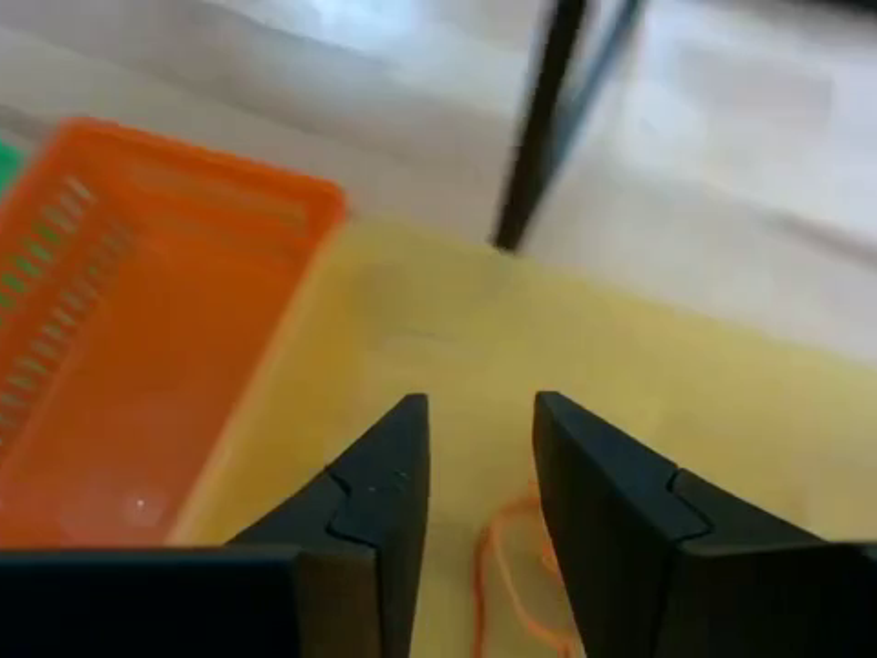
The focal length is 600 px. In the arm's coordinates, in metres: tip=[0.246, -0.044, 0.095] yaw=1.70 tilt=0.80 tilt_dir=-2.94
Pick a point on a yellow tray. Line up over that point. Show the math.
Yellow tray: at (715, 456)
Going straight down, the gripper lands at: (490, 510)
Offset right in the picture ≈ 0.082 m
Offset up in the picture ≈ 0.019 m
Picture right, in the arm's axes = (cos(yaw), sin(yaw)) = (cos(1.70), sin(1.70)) = (-0.129, 0.992)
Picture up, in the arm's axes = (-sin(yaw), cos(yaw)) = (-0.992, -0.129)
Move = offset right · picture right + offset up · picture up = 0.082 · (-0.129, 0.992) + 0.019 · (-0.992, -0.129) = (-0.029, 0.079) m
Goal = tip + move = (0.246, -0.044) + (-0.029, 0.079) = (0.217, 0.035) m
Length of the move = √((-0.029)² + 0.079²) = 0.084 m
Lined up already (within 0.02 m)? 0.084 ≥ 0.02, so no
